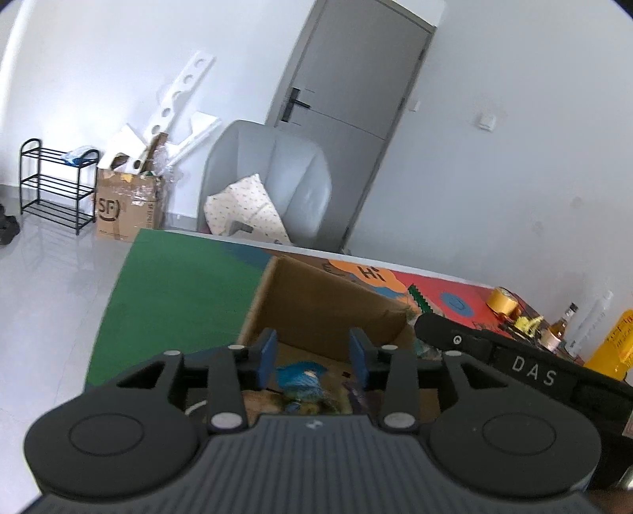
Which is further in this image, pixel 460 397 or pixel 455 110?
pixel 455 110

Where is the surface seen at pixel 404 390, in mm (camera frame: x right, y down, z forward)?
(24, 34, 72)

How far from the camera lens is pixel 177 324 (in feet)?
0.90

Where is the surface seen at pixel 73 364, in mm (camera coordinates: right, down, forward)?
(-853, 354, 743)

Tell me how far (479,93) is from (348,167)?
101.3 centimetres

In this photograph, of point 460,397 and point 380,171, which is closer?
point 460,397

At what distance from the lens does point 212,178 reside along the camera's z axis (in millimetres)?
873

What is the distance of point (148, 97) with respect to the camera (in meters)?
1.31

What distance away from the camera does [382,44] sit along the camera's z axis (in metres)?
1.49

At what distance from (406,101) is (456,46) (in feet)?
1.83

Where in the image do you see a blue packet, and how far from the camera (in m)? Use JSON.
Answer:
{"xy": [303, 378], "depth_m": 0.205}

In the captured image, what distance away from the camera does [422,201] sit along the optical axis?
1521 mm

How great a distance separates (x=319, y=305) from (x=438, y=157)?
1.47 meters

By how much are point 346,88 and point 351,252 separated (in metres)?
1.15

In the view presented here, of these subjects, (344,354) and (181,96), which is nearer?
(344,354)

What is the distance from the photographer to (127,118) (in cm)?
133.1

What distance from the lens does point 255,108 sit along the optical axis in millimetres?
1552

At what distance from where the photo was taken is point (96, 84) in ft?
3.72
